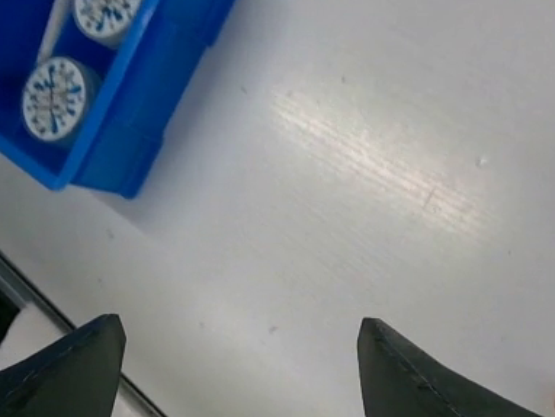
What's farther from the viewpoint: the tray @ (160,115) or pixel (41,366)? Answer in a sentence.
Between the tray @ (160,115) and pixel (41,366), the greater distance from the camera belongs to the tray @ (160,115).
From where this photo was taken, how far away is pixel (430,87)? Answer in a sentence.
Measured from the camera, pixel (430,87) is 37.4 centimeters away.
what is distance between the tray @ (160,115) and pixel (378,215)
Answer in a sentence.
The actual distance between the tray @ (160,115) and pixel (378,215) is close to 18.3 centimeters.
